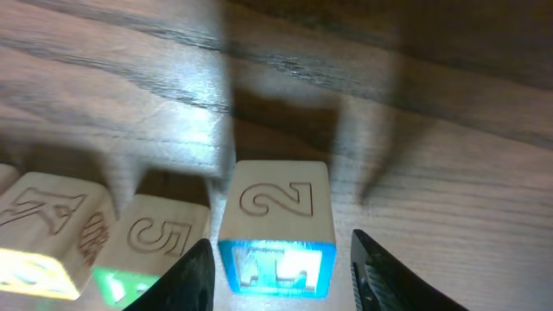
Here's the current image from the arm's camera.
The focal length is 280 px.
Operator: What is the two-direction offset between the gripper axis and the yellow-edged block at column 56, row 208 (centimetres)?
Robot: 7.2 cm to the left; 1.6 cm up
